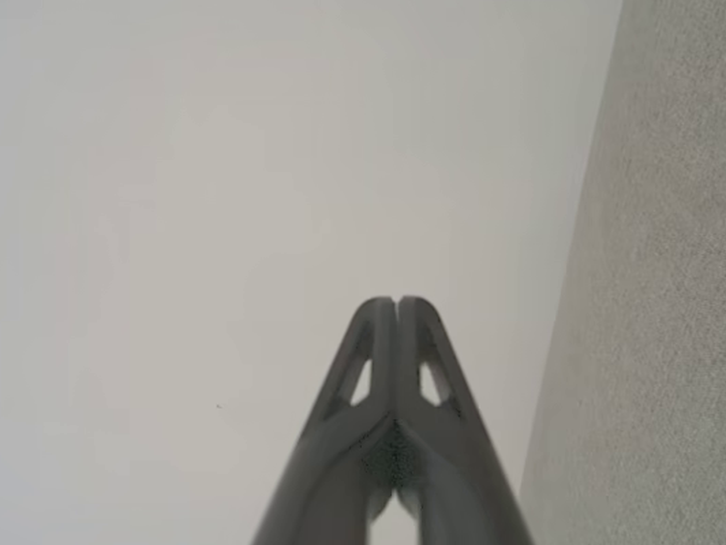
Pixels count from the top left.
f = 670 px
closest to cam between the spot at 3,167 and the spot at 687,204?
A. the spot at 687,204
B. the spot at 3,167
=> A. the spot at 687,204
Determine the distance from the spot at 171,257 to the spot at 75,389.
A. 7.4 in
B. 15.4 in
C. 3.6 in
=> A. 7.4 in
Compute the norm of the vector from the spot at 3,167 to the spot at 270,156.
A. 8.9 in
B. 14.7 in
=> A. 8.9 in
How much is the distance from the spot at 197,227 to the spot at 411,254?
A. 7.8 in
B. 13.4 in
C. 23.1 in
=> A. 7.8 in
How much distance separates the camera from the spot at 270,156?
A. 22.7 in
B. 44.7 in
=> A. 22.7 in
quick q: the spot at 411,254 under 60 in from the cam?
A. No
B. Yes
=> B. Yes
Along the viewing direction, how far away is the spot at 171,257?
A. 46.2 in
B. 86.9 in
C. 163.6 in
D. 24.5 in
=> D. 24.5 in
